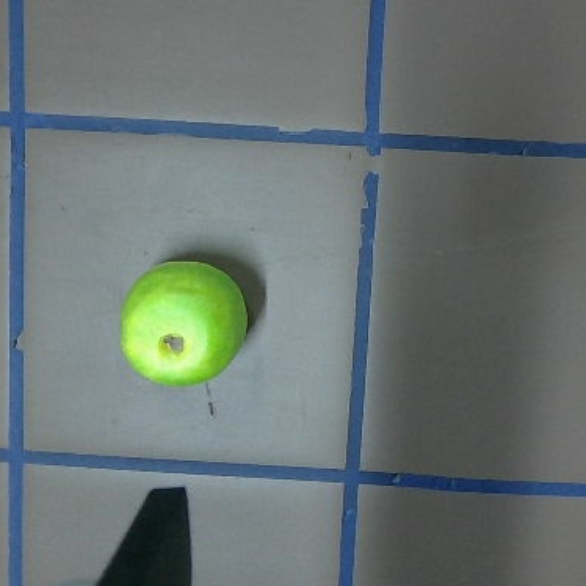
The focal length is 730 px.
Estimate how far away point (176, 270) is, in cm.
45.5
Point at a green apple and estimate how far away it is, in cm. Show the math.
Position in the image: (184, 320)
Edges: (121, 323), (246, 323)
Apparent size = 246 - 121 = 125 px
Real size ≈ 7.7 cm
Distance = focal length * real size / apparent size = 730 * 7.7 / 125 = 45.0 cm
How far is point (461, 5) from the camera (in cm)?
47.5
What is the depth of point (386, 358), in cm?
50.6
